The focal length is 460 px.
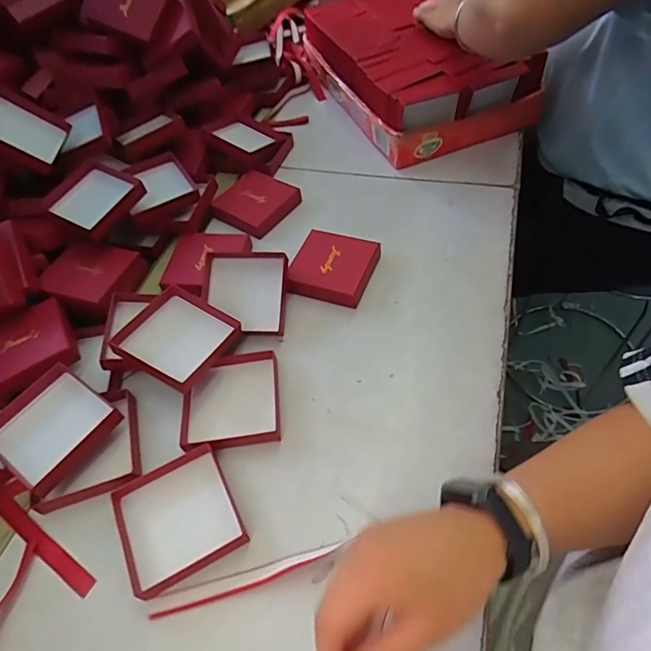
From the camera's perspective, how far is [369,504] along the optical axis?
1.282ft

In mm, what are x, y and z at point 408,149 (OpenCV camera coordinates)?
(118, -249, 656)

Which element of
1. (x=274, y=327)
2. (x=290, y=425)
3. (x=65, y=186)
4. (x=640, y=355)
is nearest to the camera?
(x=640, y=355)

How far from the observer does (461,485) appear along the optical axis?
31.5cm

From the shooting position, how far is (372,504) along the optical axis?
39.1cm

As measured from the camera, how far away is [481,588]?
261mm

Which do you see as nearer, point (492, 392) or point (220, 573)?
point (220, 573)

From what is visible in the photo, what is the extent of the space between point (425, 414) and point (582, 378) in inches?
40.30

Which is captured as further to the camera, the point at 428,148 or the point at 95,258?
the point at 428,148

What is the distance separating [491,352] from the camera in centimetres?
48.1

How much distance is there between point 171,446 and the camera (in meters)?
0.427

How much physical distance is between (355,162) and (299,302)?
11.40 inches

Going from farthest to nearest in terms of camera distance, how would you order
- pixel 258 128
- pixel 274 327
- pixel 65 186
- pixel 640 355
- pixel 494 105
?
pixel 258 128
pixel 494 105
pixel 65 186
pixel 274 327
pixel 640 355

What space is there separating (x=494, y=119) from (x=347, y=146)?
0.218m

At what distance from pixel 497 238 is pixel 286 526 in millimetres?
422

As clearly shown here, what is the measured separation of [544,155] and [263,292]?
56.3cm

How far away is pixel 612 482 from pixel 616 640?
11.8 centimetres

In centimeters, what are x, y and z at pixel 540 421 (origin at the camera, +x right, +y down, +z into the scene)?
(56.8, 25.3, 122.7)

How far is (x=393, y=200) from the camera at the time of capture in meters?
0.629

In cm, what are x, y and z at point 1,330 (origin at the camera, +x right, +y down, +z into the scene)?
(-34.6, 0.6, 49.5)

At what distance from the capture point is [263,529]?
38.8cm

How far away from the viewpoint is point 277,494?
40.5 cm
